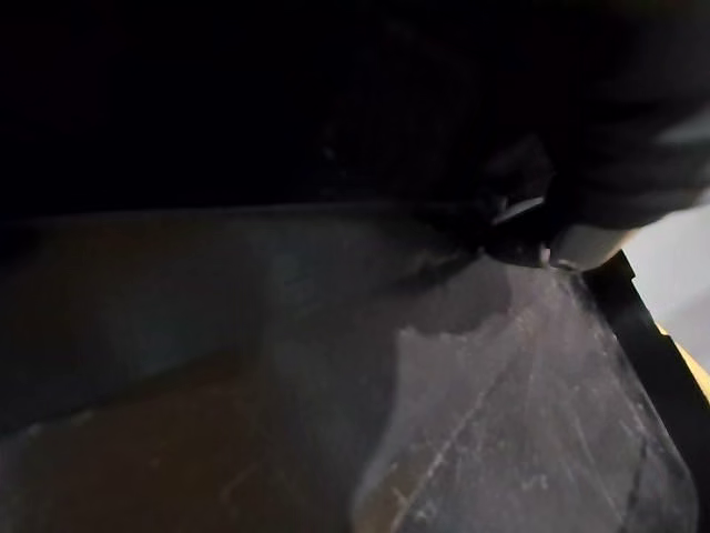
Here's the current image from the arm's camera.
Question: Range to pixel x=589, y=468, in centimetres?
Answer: 9.3 cm

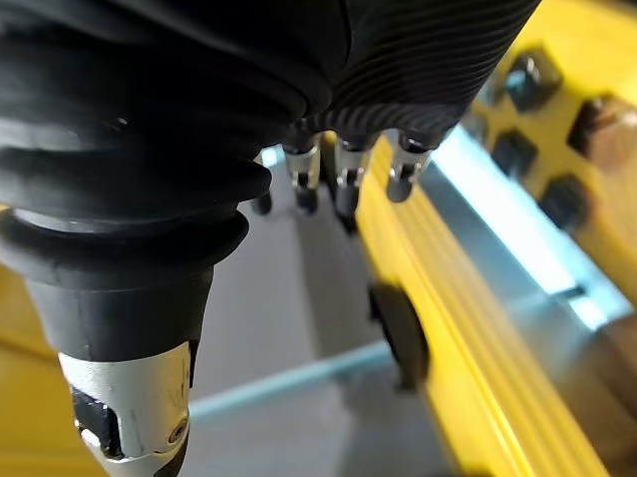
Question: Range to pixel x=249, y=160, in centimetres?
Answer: 6.6 cm

